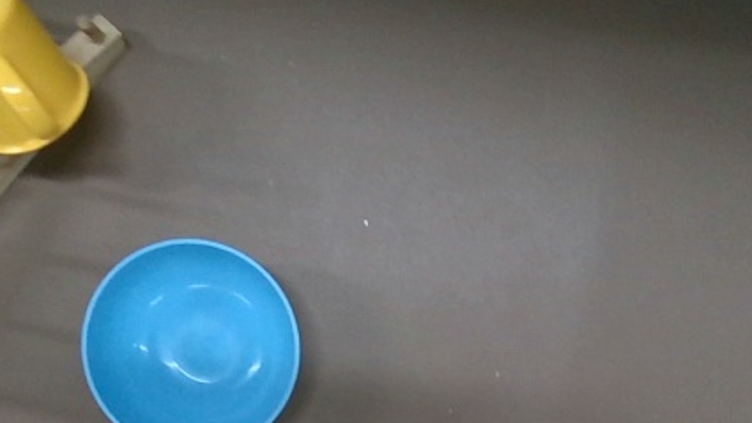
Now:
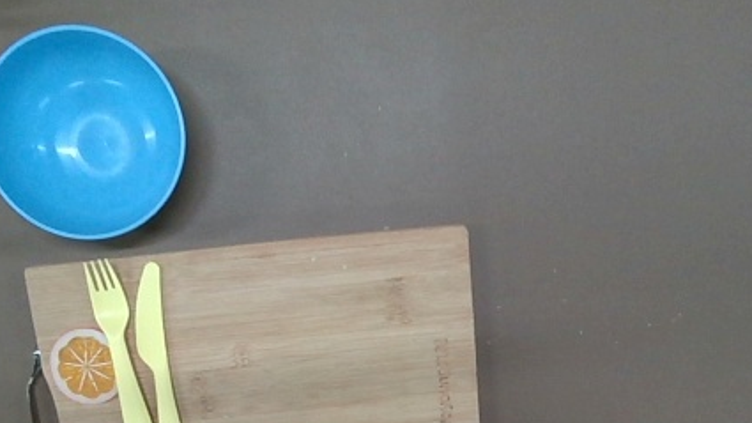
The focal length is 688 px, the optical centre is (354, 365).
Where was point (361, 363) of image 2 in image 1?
out of view
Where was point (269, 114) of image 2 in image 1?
[383, 353]
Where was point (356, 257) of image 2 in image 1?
out of view
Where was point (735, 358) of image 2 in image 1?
out of view
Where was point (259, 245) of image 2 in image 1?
out of view
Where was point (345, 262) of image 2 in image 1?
out of view
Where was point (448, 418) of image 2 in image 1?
out of view
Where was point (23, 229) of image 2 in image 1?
[99, 405]
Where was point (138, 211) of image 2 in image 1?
out of view
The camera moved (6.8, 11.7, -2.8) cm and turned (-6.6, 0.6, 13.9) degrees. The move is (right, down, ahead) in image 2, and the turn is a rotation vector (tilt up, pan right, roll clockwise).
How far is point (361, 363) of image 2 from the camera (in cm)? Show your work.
Same point in image 1: out of view, so can't triangulate
Estimated depth ~ 52.7 cm
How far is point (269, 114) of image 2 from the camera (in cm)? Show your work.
Same point in image 1: (383, 353)
Lens distortion: small
Without the rotation = (383, 353) rotated by (6.6, -0.6, -13.9) degrees = (363, 268)
Shift in y = 268 - 114 = 154 px
Pixels from centre = 268 - 365 = -97 px
Depth = (focal length * move down - pixels from centre * move ahead) / shift = (688 * 11.7 - (-97) * (-2.8)) / 154 = (8049.6 - 271.6) / 154 = 7778 / 154 = 50.5 cm
